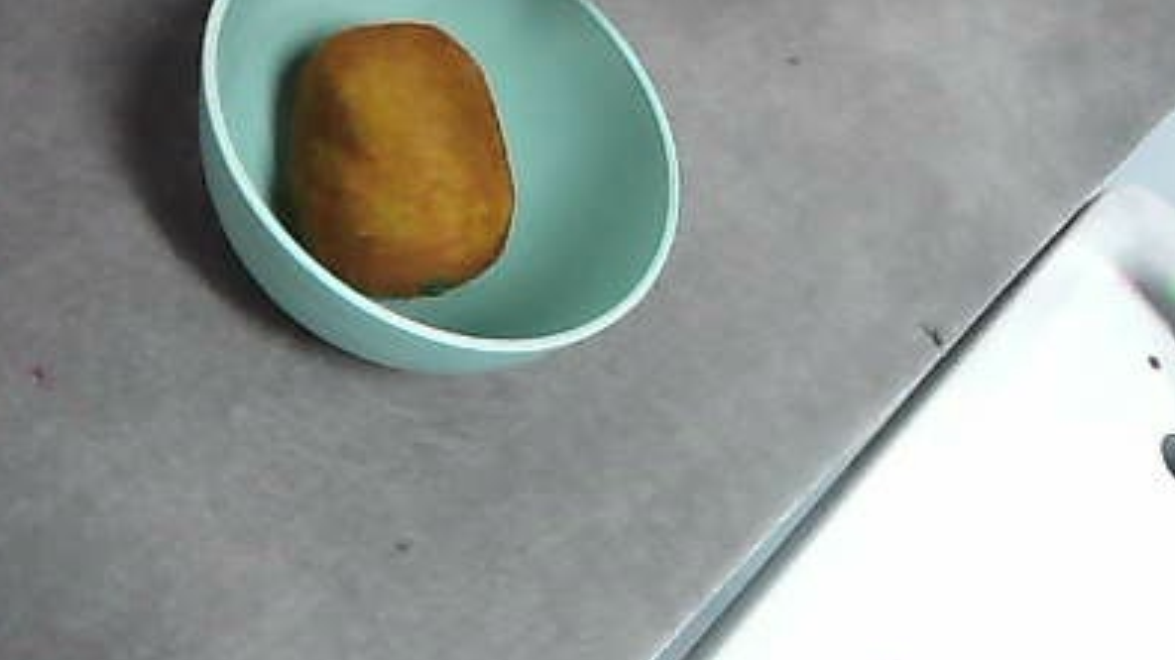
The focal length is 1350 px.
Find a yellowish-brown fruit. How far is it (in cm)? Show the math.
Location: (397, 191)
Endpoints: (398, 25), (398, 295)
Apparent span = 295 - 25 = 270 px
True span: about 6.7 cm
Depth = focal length * true span / apparent span = 1350 * 6.7 / 270 = 33.5 cm
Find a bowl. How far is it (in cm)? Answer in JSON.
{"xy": [581, 117], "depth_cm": 36.4}
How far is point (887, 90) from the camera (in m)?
0.484
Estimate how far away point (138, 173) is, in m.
0.336
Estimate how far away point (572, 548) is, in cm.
35.0
